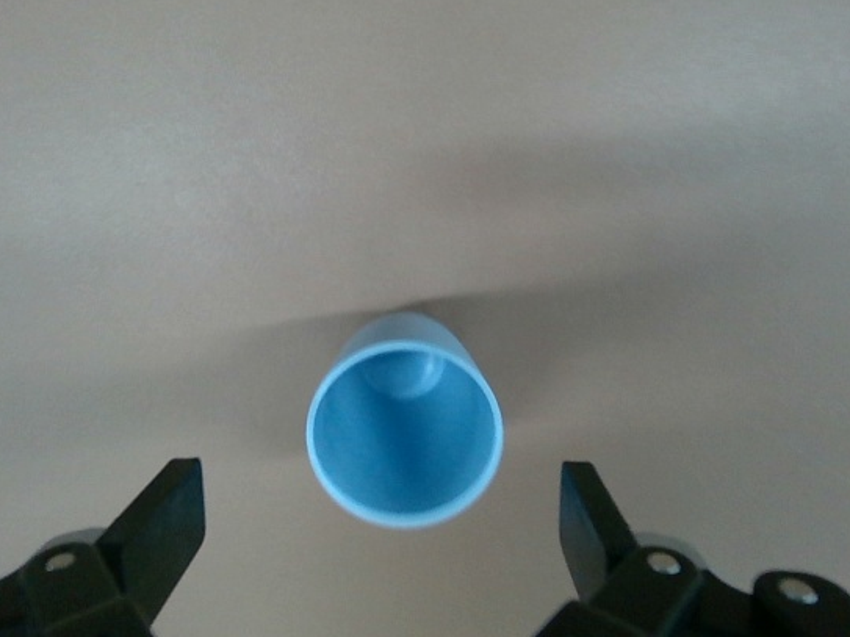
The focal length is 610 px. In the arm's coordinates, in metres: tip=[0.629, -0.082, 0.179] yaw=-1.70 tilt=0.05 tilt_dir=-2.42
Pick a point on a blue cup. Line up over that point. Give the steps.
Blue cup: pixel (406, 417)
Going straight down, the gripper lands at: (389, 339)
Offset right in the image ~ 0.008 m
Offset up in the image ~ -0.037 m
Image right, in the arm's axes = (cos(yaw), sin(yaw)) = (cos(-1.70), sin(-1.70)) = (-0.129, -0.992)
Image up, in the arm's axes = (-sin(yaw), cos(yaw)) = (0.992, -0.129)
Move = offset right * image right + offset up * image up = 0.008 * (-0.129, -0.992) + (-0.037) * (0.992, -0.129) = (-0.038, -0.003) m
New position = tip + move = (0.629, -0.082) + (-0.038, -0.003) = (0.591, -0.085) m
Length of the move = sqrt((-0.038)**2 + (-0.003)**2) = 0.038 m
Lined up already (within 0.02 m)? 0.038 >= 0.02, so no
